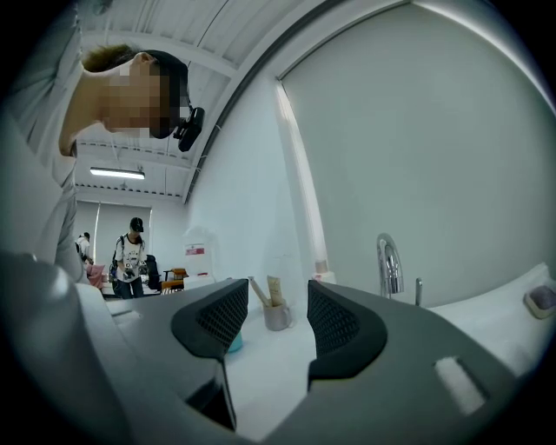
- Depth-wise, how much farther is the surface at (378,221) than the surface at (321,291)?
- 34.6 cm.
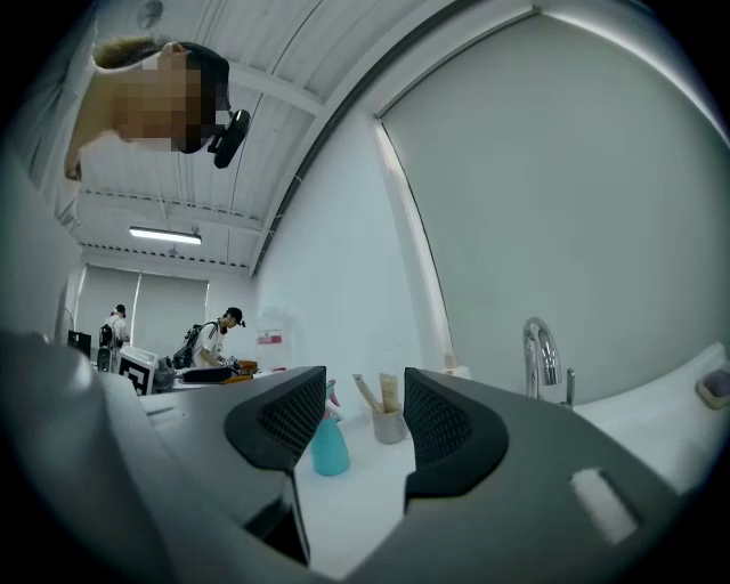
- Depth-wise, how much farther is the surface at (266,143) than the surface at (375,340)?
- 64.6 cm.
